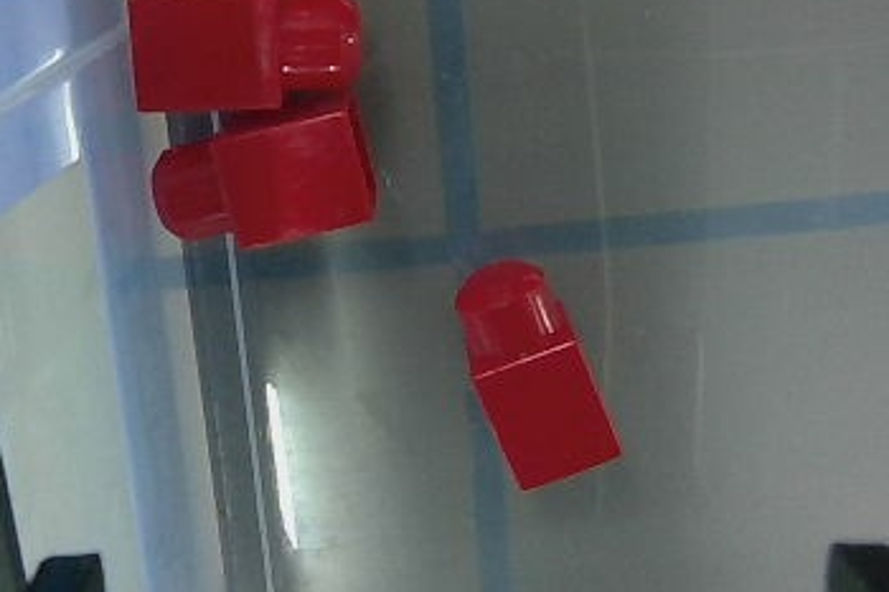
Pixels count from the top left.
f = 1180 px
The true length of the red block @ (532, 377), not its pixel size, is 6 centimetres.
